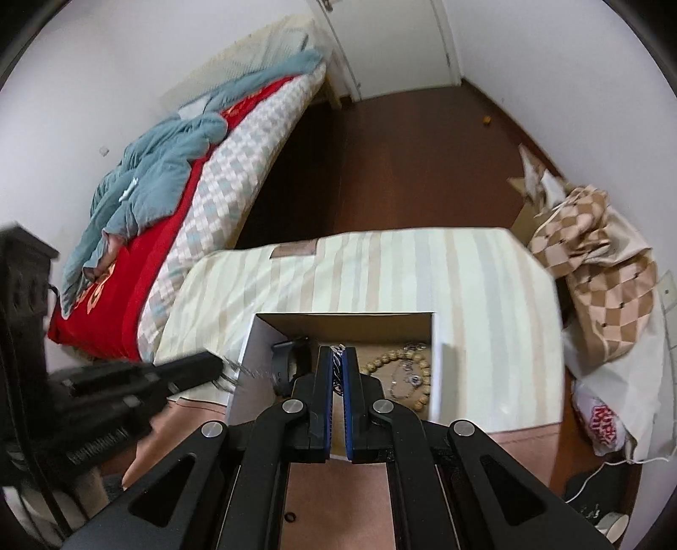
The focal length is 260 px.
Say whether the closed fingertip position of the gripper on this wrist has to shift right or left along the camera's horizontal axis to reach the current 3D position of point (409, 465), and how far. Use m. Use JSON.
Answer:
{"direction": "right", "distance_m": 0.018}

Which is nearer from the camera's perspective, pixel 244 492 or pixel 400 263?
pixel 244 492

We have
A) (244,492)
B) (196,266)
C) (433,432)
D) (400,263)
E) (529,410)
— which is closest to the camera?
(244,492)

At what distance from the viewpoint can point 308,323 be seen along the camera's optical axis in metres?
0.25

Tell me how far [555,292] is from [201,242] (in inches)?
24.50

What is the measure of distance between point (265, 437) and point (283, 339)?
9.12 inches

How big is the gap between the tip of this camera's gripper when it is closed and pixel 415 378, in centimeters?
14.0

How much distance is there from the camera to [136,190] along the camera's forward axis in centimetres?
58.5

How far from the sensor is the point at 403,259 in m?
0.31

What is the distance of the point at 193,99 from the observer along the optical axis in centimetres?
158.2

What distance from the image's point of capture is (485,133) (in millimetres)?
1054

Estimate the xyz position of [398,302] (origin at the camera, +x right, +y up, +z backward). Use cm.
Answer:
(7.0, -1.7, -28.6)

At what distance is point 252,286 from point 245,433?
31.9 cm

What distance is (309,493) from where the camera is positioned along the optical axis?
0.678 ft

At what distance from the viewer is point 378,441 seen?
0.07 meters

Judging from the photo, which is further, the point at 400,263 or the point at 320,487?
the point at 400,263

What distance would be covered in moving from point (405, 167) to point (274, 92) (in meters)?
0.76

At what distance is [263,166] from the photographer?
0.68 meters

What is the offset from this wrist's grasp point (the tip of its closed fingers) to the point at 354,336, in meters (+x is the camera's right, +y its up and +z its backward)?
(0.017, -0.013, -0.133)

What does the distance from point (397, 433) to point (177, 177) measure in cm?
77.6

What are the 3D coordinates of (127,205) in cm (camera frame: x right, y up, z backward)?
(-67.3, 26.4, -60.7)

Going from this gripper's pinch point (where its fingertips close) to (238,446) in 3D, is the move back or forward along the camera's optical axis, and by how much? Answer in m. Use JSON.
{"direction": "back", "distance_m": 0.065}

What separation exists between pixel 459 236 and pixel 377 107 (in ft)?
5.93

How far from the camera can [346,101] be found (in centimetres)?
178.3

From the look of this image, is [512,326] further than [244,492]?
Yes

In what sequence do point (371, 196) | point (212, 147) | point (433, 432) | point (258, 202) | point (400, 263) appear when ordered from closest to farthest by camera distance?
point (433, 432) < point (400, 263) < point (212, 147) < point (371, 196) < point (258, 202)

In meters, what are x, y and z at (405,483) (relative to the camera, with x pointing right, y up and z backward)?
(0.017, -0.047, -0.048)
